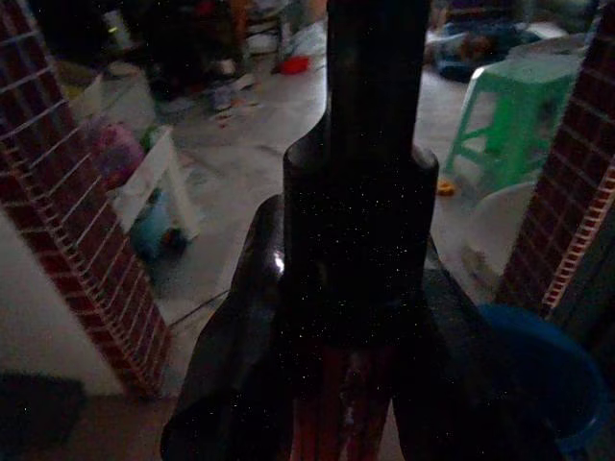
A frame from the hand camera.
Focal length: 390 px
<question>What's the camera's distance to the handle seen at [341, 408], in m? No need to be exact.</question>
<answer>0.08</answer>
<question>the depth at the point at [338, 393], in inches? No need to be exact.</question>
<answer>3</answer>
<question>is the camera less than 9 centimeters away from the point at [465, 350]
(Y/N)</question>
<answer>Y</answer>
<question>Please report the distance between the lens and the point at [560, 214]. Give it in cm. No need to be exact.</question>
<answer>73</answer>
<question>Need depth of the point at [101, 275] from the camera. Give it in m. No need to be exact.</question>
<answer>0.72</answer>
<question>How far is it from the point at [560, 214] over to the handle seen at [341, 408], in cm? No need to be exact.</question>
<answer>80</answer>
